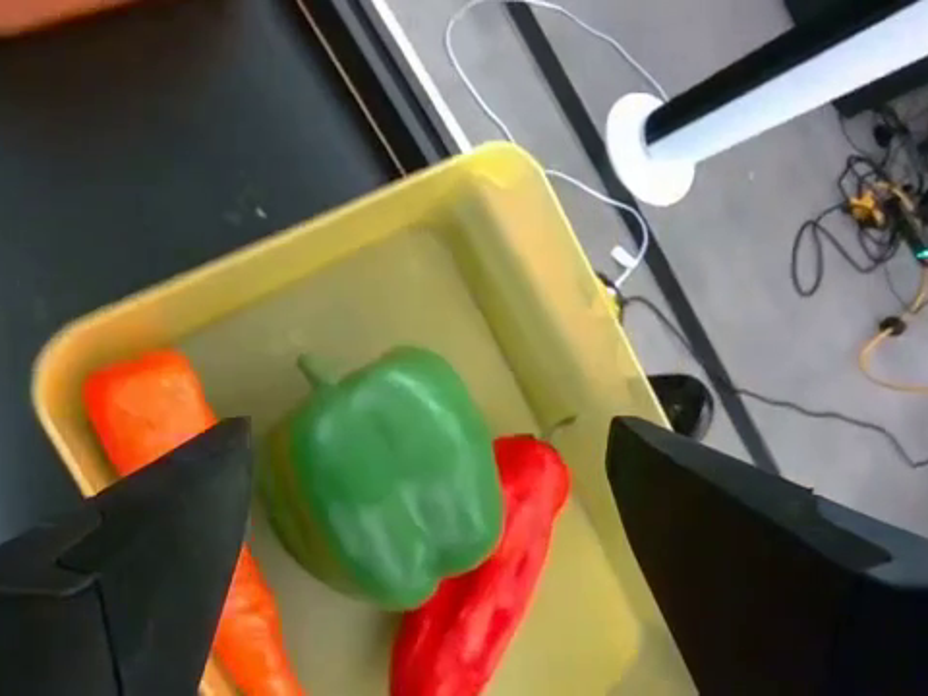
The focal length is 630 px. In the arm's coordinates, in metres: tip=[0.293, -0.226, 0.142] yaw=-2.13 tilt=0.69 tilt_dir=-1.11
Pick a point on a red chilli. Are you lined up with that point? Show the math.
Red chilli: pixel (499, 584)
Spot straight below the gripper: (306, 464)
Gap right in the picture ≈ 0.086 m
Gap up in the picture ≈ -0.044 m
Picture right, in the arm's axes = (cos(yaw), sin(yaw)) = (cos(-2.13), sin(-2.13)) = (-0.531, -0.848)
Picture up, in the arm's axes = (-sin(yaw), cos(yaw)) = (0.848, -0.531)
Move = gap right × picture right + gap up × picture up = 0.086 × (-0.531, -0.848) + (-0.044) × (0.848, -0.531) = (-0.083, -0.050) m
Goal = tip + move = (0.293, -0.226) + (-0.083, -0.050) = (0.210, -0.276) m
Distance to move = √((-0.083)² + (-0.050)²) = 0.097 m
Lined up (within 0.02 m)? 0.097 ≥ 0.02, so no
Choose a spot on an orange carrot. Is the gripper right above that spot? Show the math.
Orange carrot: pixel (149, 418)
Spot straight below the gripper: (306, 464)
Gap right in the picture ≈ -0.044 m
Gap up in the picture ≈ 0.014 m
Picture right, in the arm's axes = (cos(yaw), sin(yaw)) = (cos(-2.13), sin(-2.13)) = (-0.531, -0.848)
Picture up, in the arm's axes = (-sin(yaw), cos(yaw)) = (0.848, -0.531)
Move = gap right × picture right + gap up × picture up = -0.044 × (-0.531, -0.848) + 0.014 × (0.848, -0.531) = (0.035, 0.030) m
Goal = tip + move = (0.293, -0.226) + (0.035, 0.030) = (0.328, -0.196) m
Distance to move = √(0.035² + 0.030²) = 0.046 m
Lined up (within 0.02 m)? 0.046 ≥ 0.02, so no
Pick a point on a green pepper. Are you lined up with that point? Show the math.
Green pepper: pixel (381, 474)
Spot straight below the gripper: (306, 464)
Gap right in the picture ≈ 0.020 m
Gap up in the picture ≈ -0.003 m
Picture right, in the arm's axes = (cos(yaw), sin(yaw)) = (cos(-2.13), sin(-2.13)) = (-0.531, -0.848)
Picture up, in the arm's axes = (-sin(yaw), cos(yaw)) = (0.848, -0.531)
Move = gap right × picture right + gap up × picture up = 0.020 × (-0.531, -0.848) + (-0.003) × (0.848, -0.531) = (-0.013, -0.015) m
Goal = tip + move = (0.293, -0.226) + (-0.013, -0.015) = (0.280, -0.241) m
Distance to move = √((-0.013)² + (-0.015)²) = 0.01985 m
Lined up (within 0.02 m)? 0.01985 < 0.02, so yes
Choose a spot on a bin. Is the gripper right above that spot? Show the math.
Bin: pixel (548, 213)
Spot straight below the gripper: (306, 464)
Gap right in the picture ≈ 0.091 m
Gap up in the picture ≈ 0.095 m
Picture right, in the arm's axes = (cos(yaw), sin(yaw)) = (cos(-2.13), sin(-2.13)) = (-0.531, -0.848)
Picture up, in the arm's axes = (-sin(yaw), cos(yaw)) = (0.848, -0.531)
Move = gap right × picture right + gap up × picture up = 0.091 × (-0.531, -0.848) + 0.095 × (0.848, -0.531) = (0.032, -0.128) m
Goal = tip + move = (0.293, -0.226) + (0.032, -0.128) = (0.325, -0.354) m
Distance to move = √(0.032² + (-0.128)²) = 0.132 m
Lined up (within 0.02 m)? 0.132 ≥ 0.02, so no
